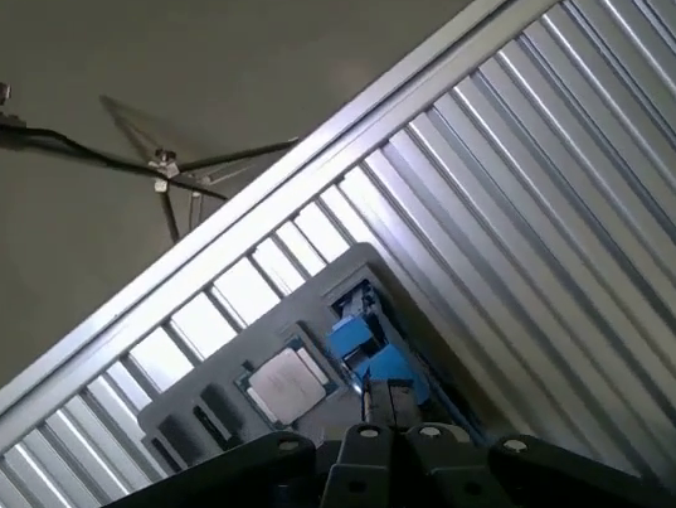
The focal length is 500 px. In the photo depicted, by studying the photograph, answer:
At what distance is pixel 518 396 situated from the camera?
1.153ft

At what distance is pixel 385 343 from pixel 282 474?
0.355 ft

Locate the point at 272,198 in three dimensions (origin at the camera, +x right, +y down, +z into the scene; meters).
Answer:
(-0.046, -0.039, 0.353)

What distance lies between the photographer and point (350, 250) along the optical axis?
0.349m

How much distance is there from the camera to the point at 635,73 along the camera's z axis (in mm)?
346

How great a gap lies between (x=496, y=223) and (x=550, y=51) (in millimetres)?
129

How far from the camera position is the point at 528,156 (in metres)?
0.350

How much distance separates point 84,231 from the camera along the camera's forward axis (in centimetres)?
119.7

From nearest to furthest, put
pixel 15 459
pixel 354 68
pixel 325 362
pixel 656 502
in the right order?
pixel 656 502 → pixel 325 362 → pixel 15 459 → pixel 354 68

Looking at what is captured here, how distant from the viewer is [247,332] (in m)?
0.348

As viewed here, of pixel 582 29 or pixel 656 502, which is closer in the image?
pixel 656 502

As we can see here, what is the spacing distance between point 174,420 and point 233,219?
0.144 meters

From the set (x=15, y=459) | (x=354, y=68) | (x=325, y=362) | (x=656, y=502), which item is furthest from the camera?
(x=354, y=68)

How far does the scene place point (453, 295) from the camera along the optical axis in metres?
0.351

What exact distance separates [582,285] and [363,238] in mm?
159

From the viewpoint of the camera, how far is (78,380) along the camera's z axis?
1.175 feet

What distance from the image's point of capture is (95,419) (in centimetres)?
35.8

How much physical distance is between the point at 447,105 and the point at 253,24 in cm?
96.4

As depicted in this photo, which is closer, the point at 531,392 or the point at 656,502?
the point at 656,502

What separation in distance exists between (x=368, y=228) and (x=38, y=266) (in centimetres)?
113.2

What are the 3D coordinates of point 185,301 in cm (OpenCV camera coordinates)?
(-10.8, 3.4, 35.7)

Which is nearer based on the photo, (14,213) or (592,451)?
(592,451)

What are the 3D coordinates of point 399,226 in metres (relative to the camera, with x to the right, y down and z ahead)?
(0.044, -0.020, 0.352)
